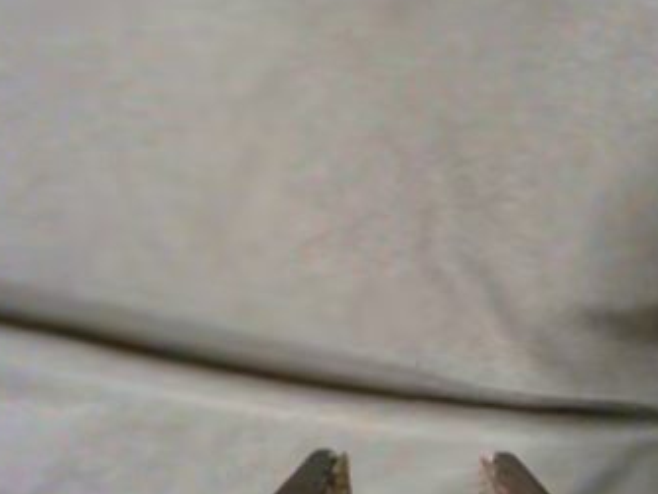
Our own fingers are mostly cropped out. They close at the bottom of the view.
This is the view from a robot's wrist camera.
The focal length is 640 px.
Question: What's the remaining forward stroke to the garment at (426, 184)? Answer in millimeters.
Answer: 147

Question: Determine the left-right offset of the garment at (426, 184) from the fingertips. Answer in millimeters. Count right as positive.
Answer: +5

